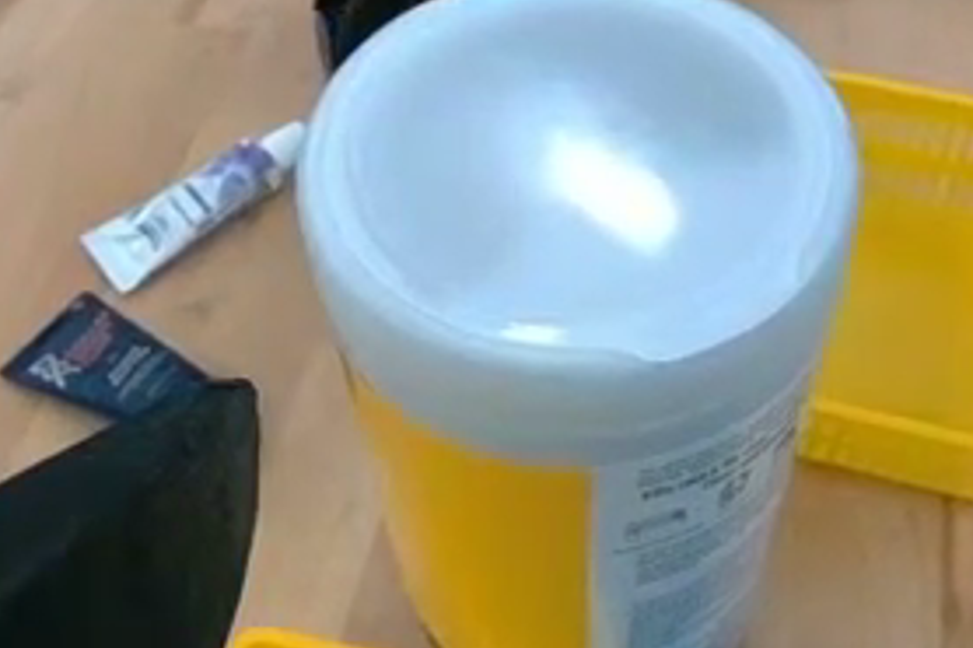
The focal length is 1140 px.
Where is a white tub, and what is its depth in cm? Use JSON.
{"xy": [586, 320], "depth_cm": 18.7}
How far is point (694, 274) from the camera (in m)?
0.191
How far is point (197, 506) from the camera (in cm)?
9.0
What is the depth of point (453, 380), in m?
0.191
